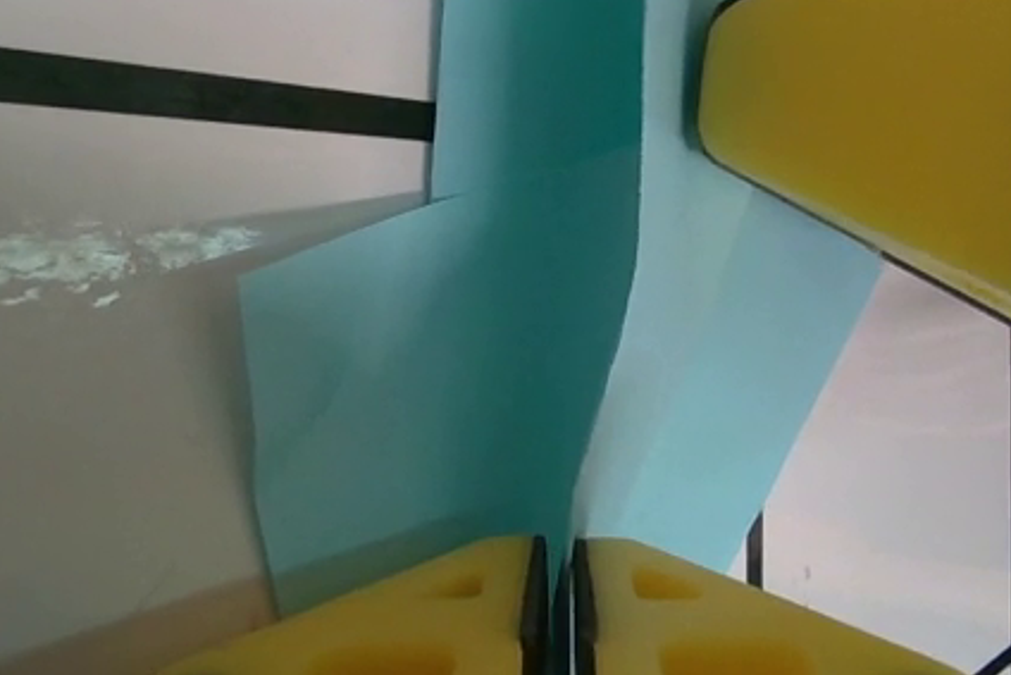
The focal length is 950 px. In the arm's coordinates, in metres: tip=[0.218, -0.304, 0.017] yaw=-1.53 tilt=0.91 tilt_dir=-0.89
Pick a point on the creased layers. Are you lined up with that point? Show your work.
Creased layers: pixel (575, 232)
Spot straight below the gripper: (497, 560)
Error right in the image ≈ 0.009 m
Error up in the image ≈ 0.036 m
Image right, in the arm's axes = (cos(yaw), sin(yaw)) = (cos(-1.53), sin(-1.53)) = (0.041, -0.999)
Image up, in the arm's axes = (-sin(yaw), cos(yaw)) = (0.999, 0.041)
Move = error right × image right + error up × image up = 0.009 × (0.041, -0.999) + 0.036 × (0.999, 0.041) = (0.036, -0.008) m
Goal = tip + move = (0.218, -0.304) + (0.036, -0.008) = (0.254, -0.312) m
Length of the move = √(0.036² + (-0.008)²) = 0.037 m
Lined up (within 0.02 m)? 0.037 ≥ 0.02, so no
